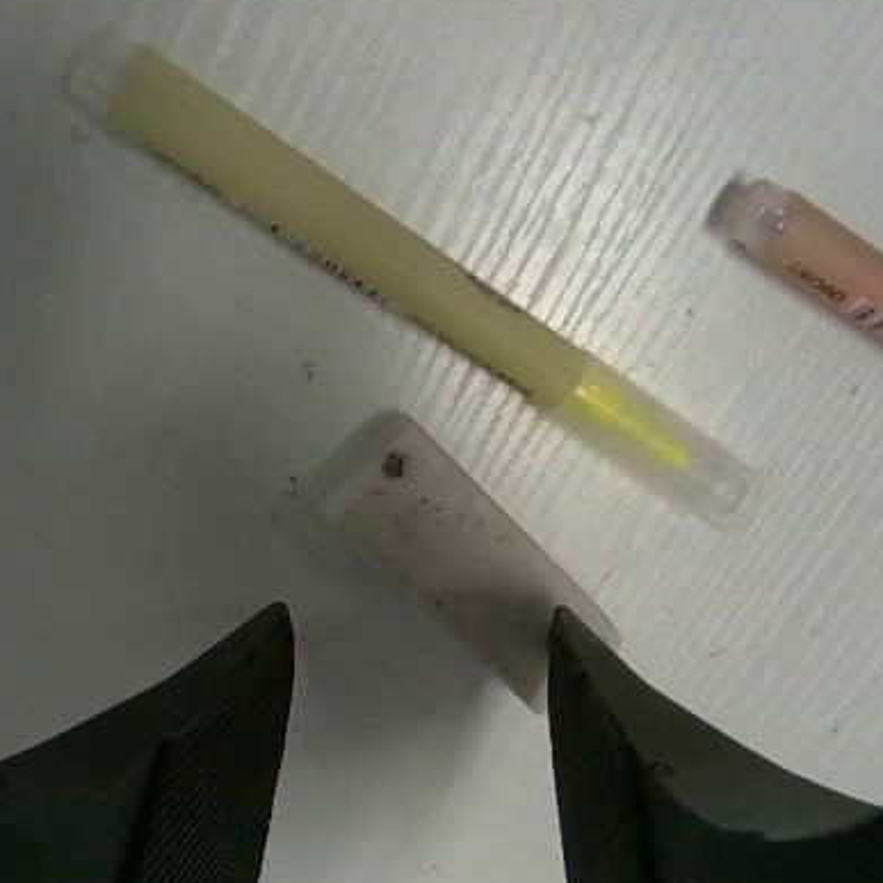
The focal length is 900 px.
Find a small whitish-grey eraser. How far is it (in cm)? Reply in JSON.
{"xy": [391, 489], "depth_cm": 14.8}
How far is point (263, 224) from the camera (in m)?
0.132
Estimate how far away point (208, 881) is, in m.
0.101
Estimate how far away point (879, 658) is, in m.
0.180
